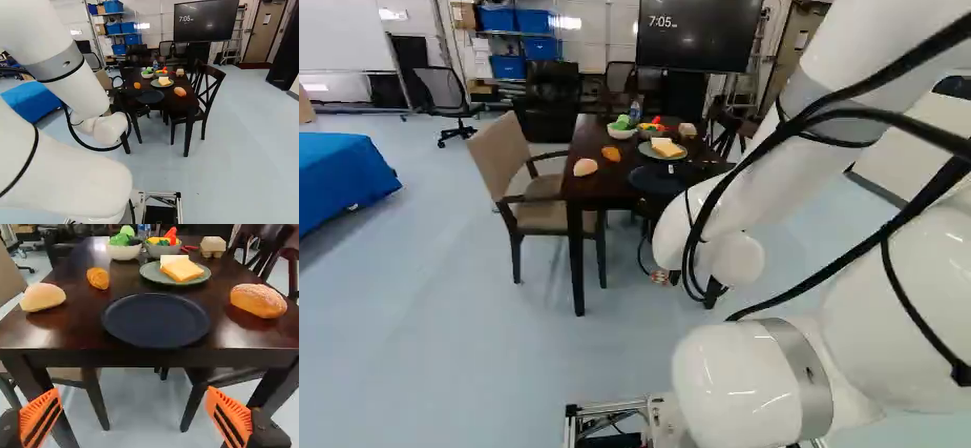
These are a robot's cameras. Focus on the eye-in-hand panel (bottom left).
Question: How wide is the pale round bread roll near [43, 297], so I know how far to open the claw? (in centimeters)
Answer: About 6.9 cm across.

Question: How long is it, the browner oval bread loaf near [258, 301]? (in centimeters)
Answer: Best guess, 13.6 cm.

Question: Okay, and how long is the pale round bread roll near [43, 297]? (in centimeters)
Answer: Looks like 11.1 cm.

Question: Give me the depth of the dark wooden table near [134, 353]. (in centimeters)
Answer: 38.1 cm.

